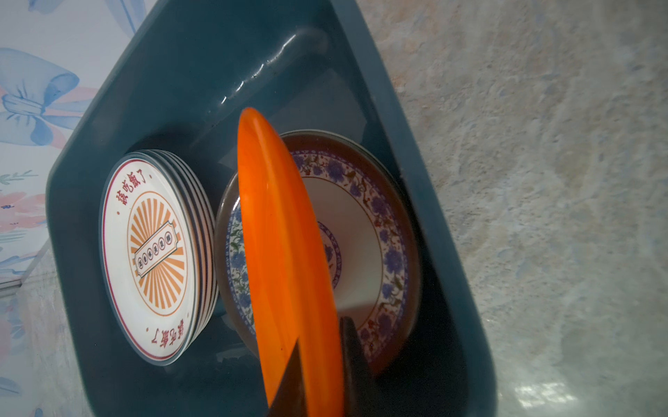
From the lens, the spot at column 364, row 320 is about fourteen centimetres away.
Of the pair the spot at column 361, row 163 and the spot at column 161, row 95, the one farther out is the spot at column 161, row 95.
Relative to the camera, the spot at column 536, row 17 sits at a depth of twelve centimetres.
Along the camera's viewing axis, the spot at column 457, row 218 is fourteen centimetres out.
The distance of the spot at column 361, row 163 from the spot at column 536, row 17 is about eleven centimetres.
